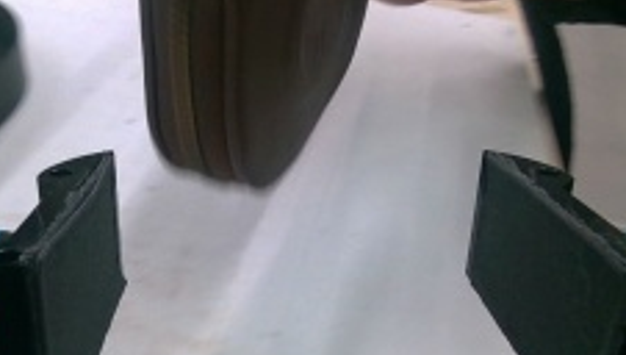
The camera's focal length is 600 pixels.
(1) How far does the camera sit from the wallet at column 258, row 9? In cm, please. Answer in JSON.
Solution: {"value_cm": 14.2}
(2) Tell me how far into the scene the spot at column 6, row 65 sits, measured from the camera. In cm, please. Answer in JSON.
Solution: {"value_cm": 28.9}
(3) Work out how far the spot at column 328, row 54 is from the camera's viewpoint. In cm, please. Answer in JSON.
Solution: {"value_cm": 19.7}
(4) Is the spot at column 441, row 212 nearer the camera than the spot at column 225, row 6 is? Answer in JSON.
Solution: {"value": false}
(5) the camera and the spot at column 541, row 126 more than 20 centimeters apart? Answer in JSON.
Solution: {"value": true}
